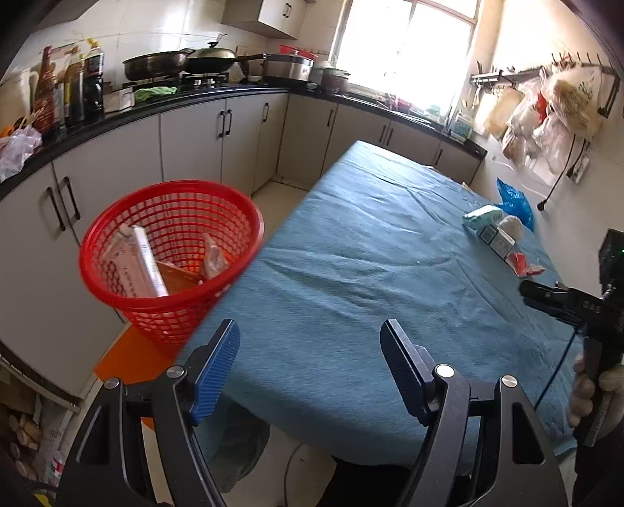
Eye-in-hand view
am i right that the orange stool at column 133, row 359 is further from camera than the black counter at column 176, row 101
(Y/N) N
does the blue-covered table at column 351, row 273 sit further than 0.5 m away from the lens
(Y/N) N
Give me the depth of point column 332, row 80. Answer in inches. It's 60.2 in away.
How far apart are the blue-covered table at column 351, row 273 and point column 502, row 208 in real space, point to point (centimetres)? Roughly 95.6 cm in a straight line.
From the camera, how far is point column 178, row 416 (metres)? It's 0.050 m away.
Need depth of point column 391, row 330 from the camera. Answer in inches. The depth is 3.8 in.
